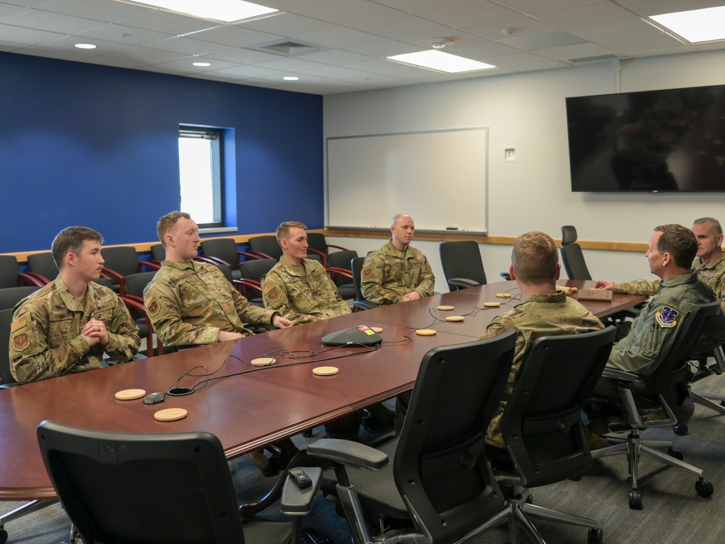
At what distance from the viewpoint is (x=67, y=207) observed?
6580mm

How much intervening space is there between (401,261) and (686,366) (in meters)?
2.55

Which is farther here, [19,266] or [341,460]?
[19,266]

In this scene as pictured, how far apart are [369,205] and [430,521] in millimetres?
6969

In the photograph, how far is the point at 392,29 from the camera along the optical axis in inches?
207

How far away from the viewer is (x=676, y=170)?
620 centimetres

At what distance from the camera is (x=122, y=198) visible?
22.9 ft

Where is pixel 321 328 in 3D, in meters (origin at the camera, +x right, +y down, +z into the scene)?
(-0.22, 0.30, 3.51)

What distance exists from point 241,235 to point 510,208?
10.7 ft

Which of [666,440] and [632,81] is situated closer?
[666,440]

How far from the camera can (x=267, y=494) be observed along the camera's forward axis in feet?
8.94

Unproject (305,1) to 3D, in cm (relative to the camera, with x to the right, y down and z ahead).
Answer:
(-38, -181, 446)

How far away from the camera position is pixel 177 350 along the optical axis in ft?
12.1

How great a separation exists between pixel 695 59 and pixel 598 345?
493 centimetres

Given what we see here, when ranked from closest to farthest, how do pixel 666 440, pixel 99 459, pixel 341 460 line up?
pixel 99 459
pixel 341 460
pixel 666 440

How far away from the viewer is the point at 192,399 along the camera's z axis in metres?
2.29

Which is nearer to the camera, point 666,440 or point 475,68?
point 666,440

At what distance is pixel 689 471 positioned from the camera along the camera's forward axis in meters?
3.17

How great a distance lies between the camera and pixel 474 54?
20.4 feet

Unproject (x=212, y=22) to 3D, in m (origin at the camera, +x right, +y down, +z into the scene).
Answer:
(-1.12, -1.87, 4.99)

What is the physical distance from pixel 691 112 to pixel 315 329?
4.48 m

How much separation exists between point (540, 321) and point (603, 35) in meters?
3.90

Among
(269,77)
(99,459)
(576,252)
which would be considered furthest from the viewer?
(269,77)
